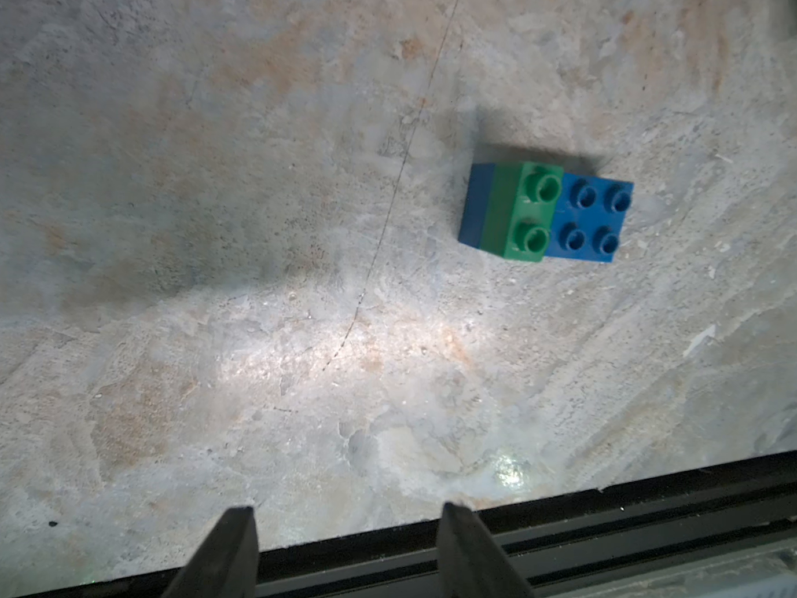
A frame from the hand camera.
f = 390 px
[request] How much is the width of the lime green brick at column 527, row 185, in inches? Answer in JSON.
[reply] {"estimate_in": 0.9}
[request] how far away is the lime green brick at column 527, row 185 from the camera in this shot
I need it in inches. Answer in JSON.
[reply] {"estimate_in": 5.3}
